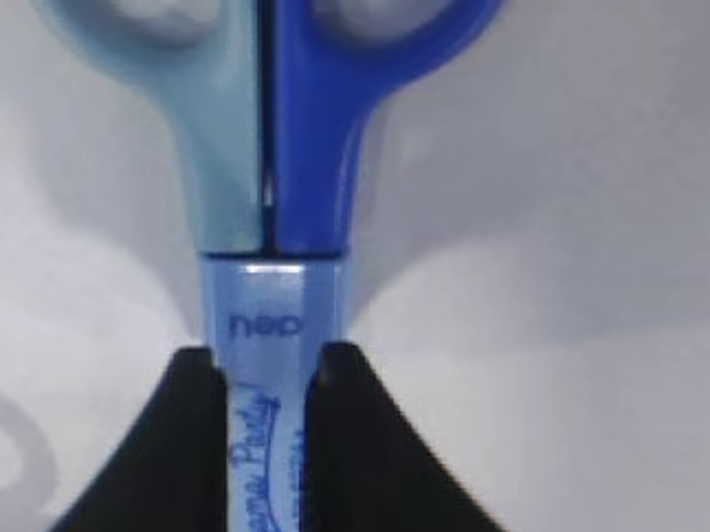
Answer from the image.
Q1. The blue scissors near [267, 100] is the target. How far do I shift sideways and vertically to align, in cm? Answer in JSON. Count left and down as positive.
A1. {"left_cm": -0.1, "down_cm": -2.9}

Q2. Tell me the along-axis distance from the gripper's tips to the blue scissors near [267, 100]. (in cm) Answer in JSON.
A2. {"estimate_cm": 1.2}

